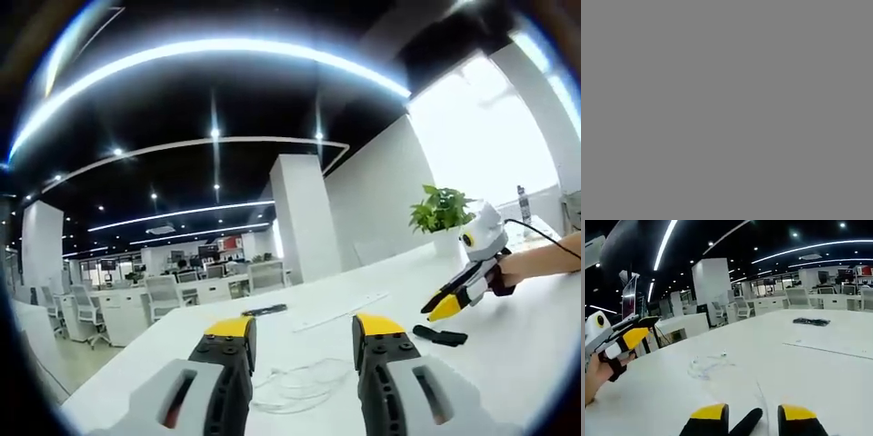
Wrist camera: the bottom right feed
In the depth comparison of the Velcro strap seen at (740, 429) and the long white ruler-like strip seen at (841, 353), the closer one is the Velcro strap.
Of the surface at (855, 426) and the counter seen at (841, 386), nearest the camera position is the surface at (855, 426).
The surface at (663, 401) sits 21 centimeters from the camera.
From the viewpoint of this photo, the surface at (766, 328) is 55 centimeters away.
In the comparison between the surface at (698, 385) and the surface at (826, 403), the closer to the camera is the surface at (826, 403).
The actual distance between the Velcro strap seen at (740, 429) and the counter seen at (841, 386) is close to 15 centimeters.
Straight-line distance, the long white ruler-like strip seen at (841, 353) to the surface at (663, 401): 36 centimeters.
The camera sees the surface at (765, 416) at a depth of 14 centimeters.
